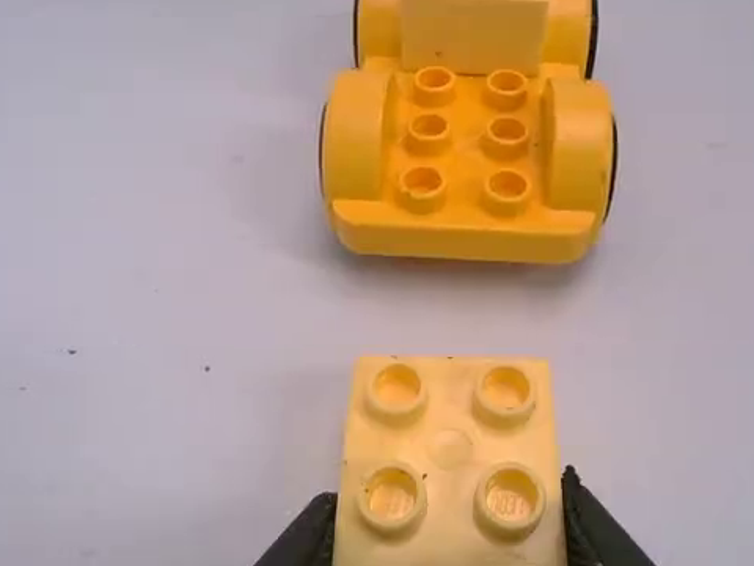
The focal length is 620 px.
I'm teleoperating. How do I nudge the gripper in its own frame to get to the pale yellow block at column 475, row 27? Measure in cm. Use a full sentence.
Measured from the fingertips in the gripper frame, the pale yellow block at column 475, row 27 lies 0.5 cm to the right, 6.7 cm up and 7.7 cm forward.
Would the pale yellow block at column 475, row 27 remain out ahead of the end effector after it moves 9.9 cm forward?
No
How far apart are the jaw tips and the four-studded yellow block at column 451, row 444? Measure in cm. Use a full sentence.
The distance separating the four-studded yellow block at column 451, row 444 from the fingertips is 1.3 cm.
